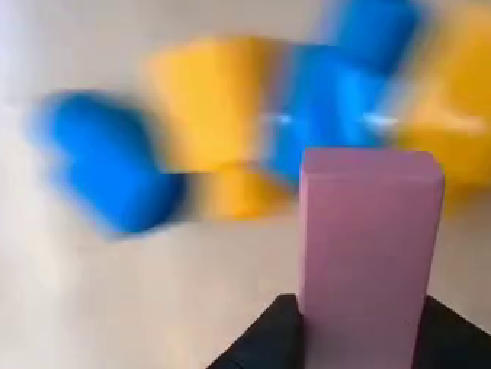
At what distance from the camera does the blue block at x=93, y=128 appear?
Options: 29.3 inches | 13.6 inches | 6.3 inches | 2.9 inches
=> 6.3 inches
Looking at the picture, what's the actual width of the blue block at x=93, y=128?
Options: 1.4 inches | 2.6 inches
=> 1.4 inches
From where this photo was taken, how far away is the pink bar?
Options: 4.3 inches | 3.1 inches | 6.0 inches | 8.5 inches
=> 3.1 inches
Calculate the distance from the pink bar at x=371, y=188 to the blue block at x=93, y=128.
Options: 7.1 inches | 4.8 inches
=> 4.8 inches
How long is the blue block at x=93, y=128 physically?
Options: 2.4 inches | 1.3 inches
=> 2.4 inches
